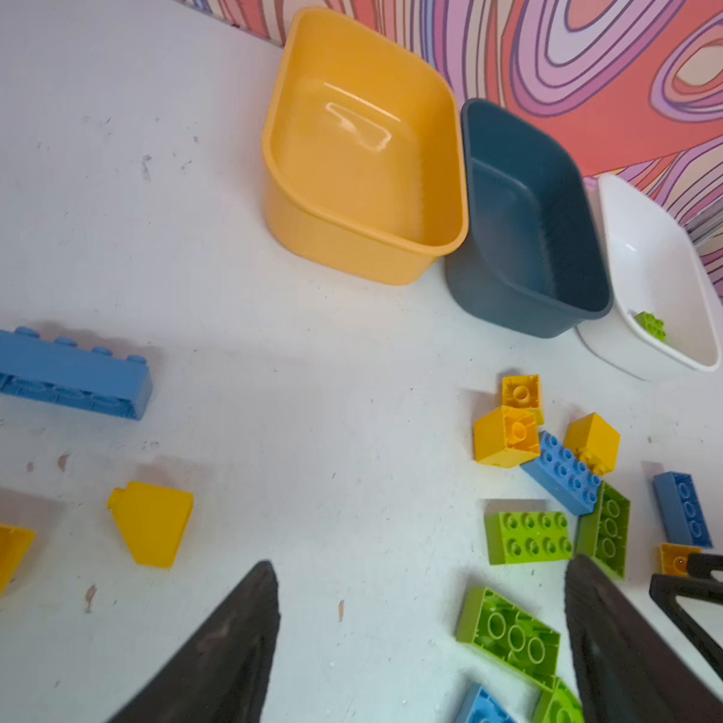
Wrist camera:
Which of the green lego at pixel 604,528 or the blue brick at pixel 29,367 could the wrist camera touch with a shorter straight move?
the blue brick
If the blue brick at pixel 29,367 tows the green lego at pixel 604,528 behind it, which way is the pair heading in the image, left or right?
left
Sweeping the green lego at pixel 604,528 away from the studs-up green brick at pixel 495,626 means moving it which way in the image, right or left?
right
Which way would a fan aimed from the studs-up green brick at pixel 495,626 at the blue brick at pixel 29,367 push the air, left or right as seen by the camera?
left
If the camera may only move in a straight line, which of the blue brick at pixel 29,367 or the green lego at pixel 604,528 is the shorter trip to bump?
the blue brick
